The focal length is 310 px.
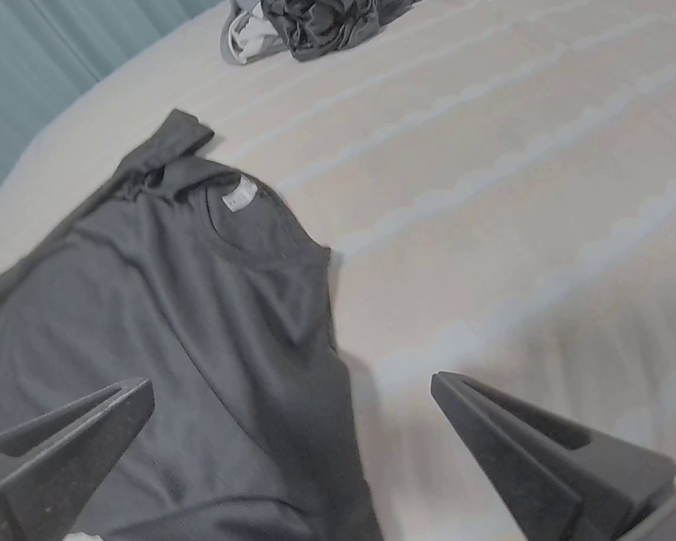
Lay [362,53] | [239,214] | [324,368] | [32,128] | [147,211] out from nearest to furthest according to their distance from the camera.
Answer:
[324,368], [239,214], [147,211], [362,53], [32,128]

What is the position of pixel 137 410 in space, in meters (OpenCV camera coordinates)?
(-0.059, 0.045, 0.078)

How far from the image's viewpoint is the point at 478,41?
0.809 ft

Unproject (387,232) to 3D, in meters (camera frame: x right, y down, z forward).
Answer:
(0.030, -0.022, 0.182)

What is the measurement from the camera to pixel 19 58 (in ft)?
2.595

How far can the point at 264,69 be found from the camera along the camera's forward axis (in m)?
0.345

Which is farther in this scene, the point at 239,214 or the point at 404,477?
the point at 239,214

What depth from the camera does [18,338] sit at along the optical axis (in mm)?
238

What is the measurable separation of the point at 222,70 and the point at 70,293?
0.390 metres

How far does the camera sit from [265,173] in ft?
0.786

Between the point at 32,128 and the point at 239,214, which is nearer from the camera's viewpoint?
the point at 239,214

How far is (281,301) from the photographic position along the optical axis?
177mm

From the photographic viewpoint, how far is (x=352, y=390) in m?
0.147

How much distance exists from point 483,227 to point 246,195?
171mm

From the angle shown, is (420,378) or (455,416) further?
(420,378)

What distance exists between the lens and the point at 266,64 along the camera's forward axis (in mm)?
352

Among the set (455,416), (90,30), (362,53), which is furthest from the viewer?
(90,30)

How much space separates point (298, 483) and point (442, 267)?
0.411 feet

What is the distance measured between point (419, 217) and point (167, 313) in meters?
0.178

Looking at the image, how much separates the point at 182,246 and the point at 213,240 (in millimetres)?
31

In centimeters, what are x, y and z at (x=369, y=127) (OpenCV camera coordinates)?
(2.8, -11.2, 22.9)

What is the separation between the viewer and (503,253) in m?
0.155

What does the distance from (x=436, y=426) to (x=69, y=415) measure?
0.443 feet
